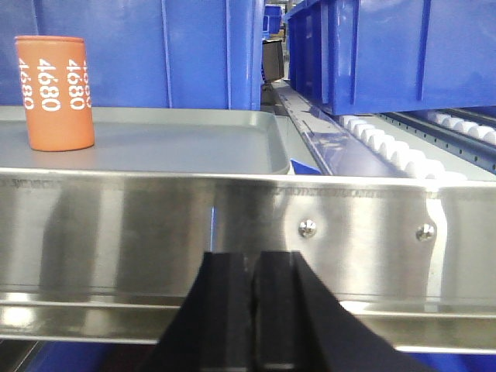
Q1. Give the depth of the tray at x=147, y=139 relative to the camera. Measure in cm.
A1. 34.8 cm

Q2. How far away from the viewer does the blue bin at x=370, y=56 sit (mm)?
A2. 549 mm

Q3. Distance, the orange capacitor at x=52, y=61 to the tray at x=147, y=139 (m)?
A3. 0.101 m

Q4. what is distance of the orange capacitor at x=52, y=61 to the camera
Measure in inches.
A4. 10.8 in

